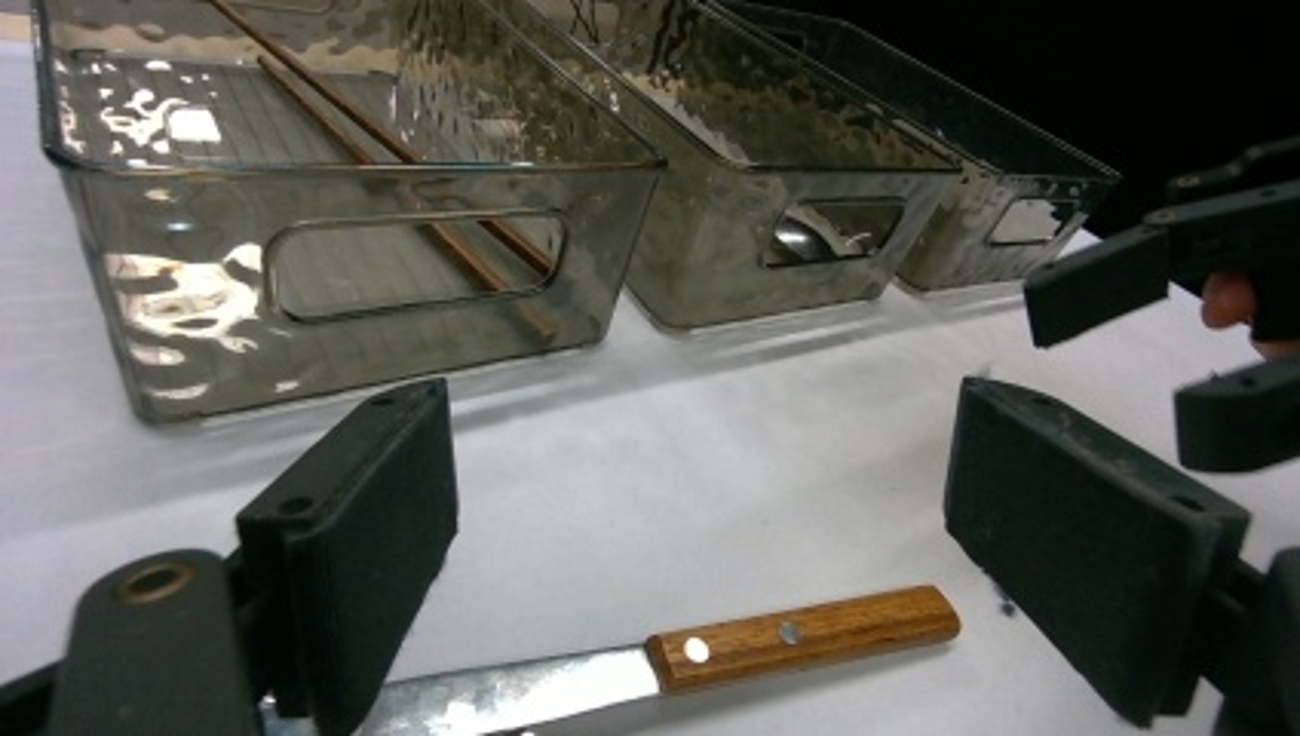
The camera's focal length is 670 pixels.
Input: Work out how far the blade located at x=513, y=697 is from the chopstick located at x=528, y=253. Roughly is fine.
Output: About 18 cm
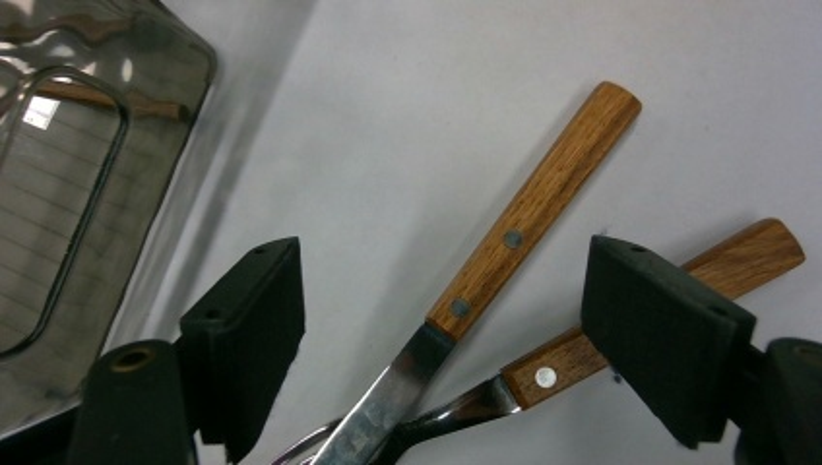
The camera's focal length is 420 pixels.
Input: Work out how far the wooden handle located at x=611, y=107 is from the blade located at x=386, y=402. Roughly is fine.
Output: About 12 cm
